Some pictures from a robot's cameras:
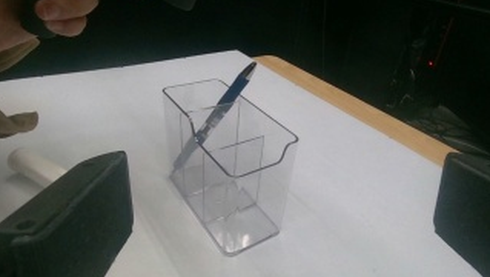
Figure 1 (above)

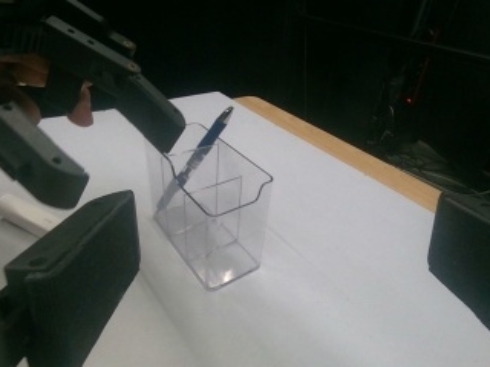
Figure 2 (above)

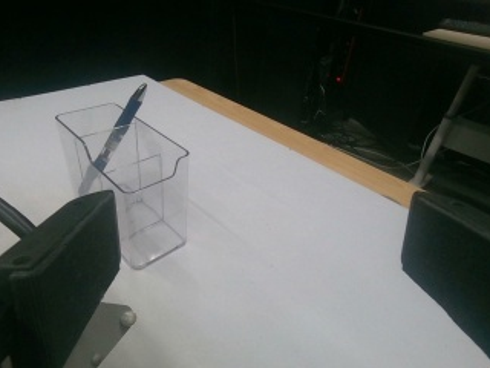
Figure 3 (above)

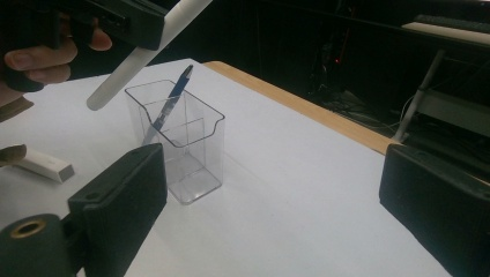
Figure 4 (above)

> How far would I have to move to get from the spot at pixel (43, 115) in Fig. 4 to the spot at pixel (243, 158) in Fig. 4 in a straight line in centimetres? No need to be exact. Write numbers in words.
thirty-six centimetres
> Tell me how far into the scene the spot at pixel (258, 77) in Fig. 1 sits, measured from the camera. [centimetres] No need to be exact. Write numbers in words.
sixty-two centimetres
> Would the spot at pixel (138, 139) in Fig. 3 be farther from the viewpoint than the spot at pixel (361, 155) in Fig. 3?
no
